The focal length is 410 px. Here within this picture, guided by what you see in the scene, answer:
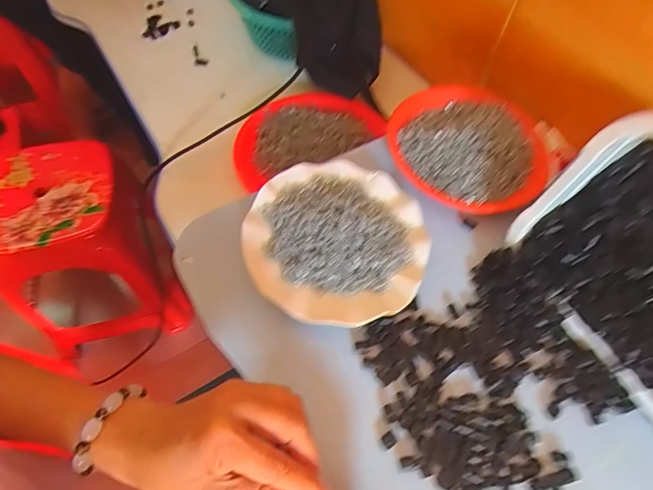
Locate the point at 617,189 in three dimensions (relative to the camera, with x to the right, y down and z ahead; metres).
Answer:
(0.266, -0.051, 0.364)

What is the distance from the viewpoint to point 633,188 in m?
0.36

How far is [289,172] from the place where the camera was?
443mm

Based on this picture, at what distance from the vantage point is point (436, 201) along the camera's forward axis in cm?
45.3

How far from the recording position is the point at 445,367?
373mm

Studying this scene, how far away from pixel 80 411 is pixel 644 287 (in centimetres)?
46.7

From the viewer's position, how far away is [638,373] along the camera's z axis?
353 millimetres

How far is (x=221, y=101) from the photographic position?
0.63 m

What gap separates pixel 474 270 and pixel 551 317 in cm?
8.4

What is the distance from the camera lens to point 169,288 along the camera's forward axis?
3.269ft

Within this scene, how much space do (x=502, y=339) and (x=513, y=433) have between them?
8.5cm

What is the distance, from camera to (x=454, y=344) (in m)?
0.38

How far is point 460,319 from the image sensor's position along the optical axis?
39.7 centimetres

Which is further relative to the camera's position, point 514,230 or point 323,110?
point 323,110

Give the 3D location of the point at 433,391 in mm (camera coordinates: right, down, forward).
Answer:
(96, 131, 362)

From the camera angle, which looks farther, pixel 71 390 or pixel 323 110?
pixel 323 110

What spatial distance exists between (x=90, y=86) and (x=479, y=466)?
1215 mm

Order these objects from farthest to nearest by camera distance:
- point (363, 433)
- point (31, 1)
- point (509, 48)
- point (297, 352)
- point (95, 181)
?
point (31, 1)
point (95, 181)
point (509, 48)
point (297, 352)
point (363, 433)

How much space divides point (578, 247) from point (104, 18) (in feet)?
2.89

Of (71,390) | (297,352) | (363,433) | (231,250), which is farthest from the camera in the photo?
(231,250)

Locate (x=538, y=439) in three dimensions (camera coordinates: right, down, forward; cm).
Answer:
(18.2, 16.8, 34.7)

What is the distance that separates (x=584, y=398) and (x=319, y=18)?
600 mm
